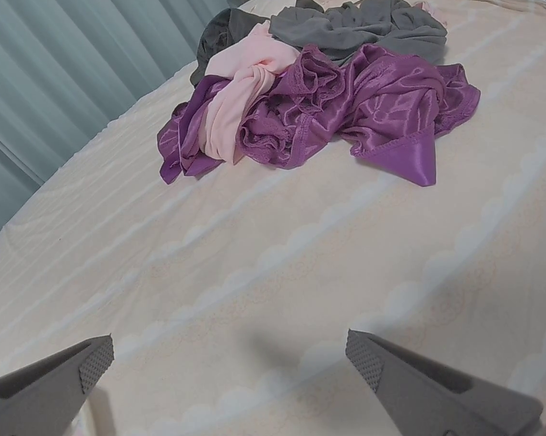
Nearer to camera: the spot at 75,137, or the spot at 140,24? the spot at 140,24
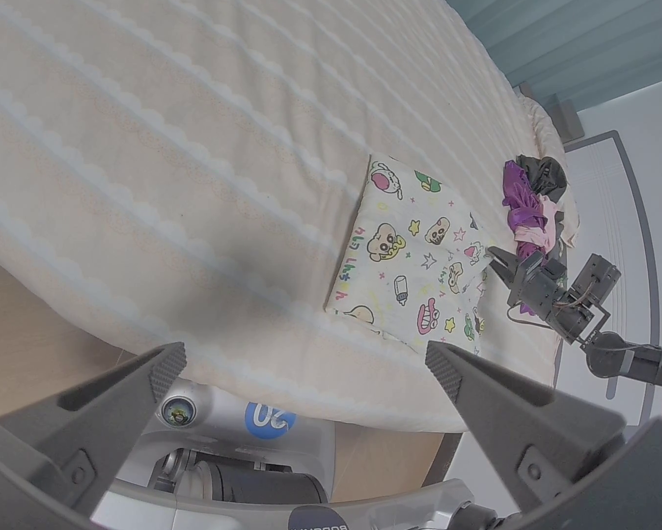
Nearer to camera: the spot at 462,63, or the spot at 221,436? the spot at 221,436
